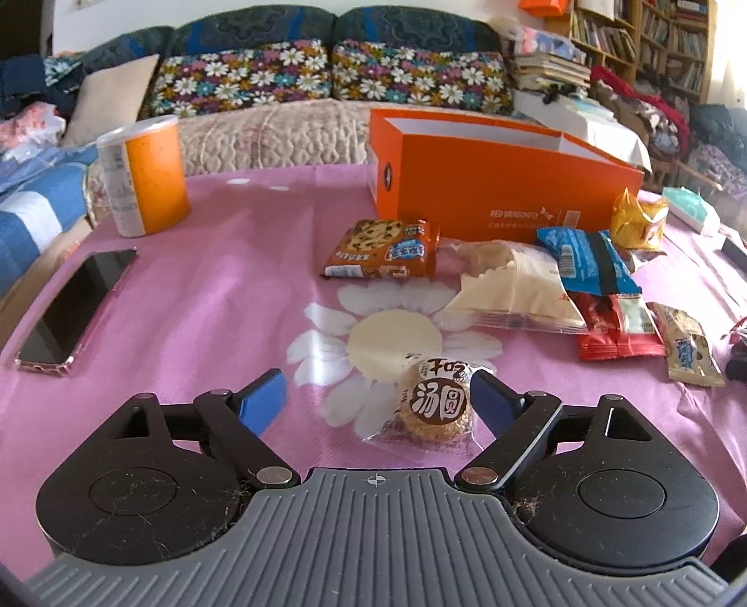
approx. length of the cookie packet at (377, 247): 78 mm
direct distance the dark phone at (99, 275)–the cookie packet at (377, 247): 258 mm
